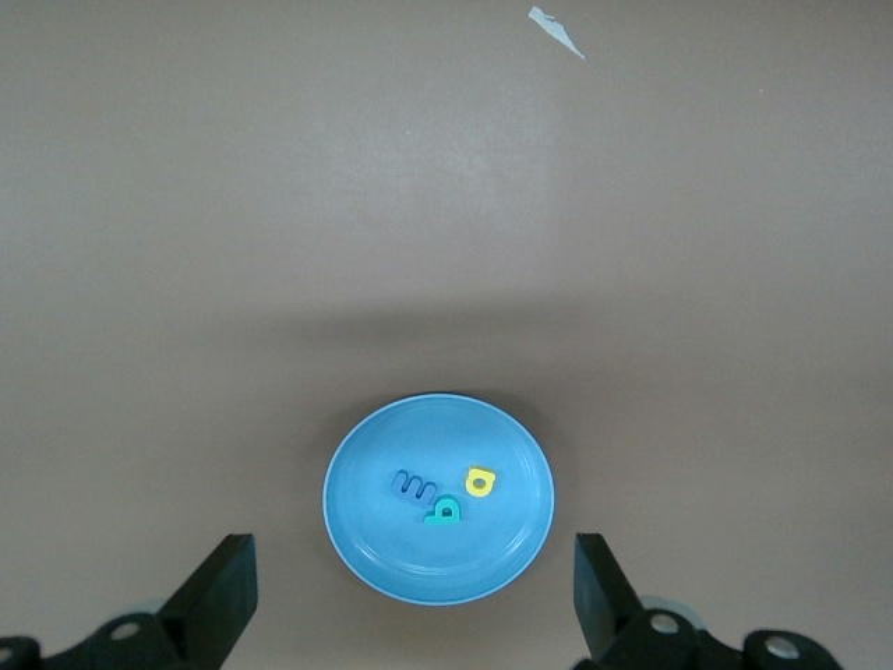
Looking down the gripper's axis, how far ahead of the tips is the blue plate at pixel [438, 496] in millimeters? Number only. 310
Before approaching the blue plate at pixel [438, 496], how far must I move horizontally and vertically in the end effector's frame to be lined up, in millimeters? 1 to the left / 103 down
